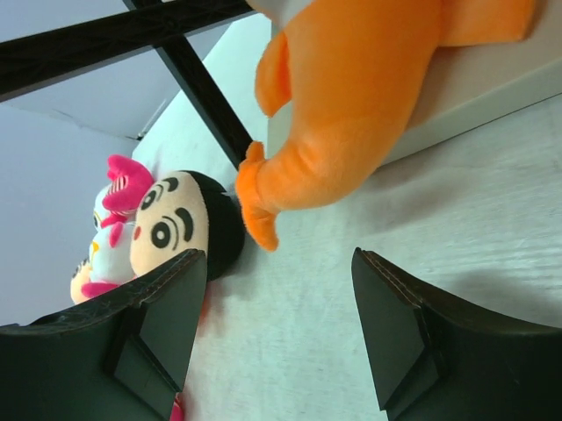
Of the two, pixel (443, 127) and pixel (170, 214), which is closest to the camera? Reply in plain English.

Pixel (443, 127) sits closer.

Of the two, pixel (532, 15) and pixel (168, 227), which is closest to the camera? Reply in plain English.

Pixel (532, 15) sits closer.

Of the two, pixel (19, 128) and pixel (284, 92), which is closest to the camera? Reply in plain English.

Pixel (284, 92) sits closer.

Can you tell how far pixel (455, 26) is from the camera? Reply in plain English.

I'd estimate 14.5cm.

Between pixel (455, 26) and pixel (284, 92), what's the distance? Reply in plain English.

Straight line: 8.6cm.

dist pixel (443, 127) to pixel (170, 214)? Reply in plain English.

21.9cm or so.

What distance is there between pixel (532, 15) and pixel (19, 128)? Reply in plain English.

Somewhere around 91.9cm.

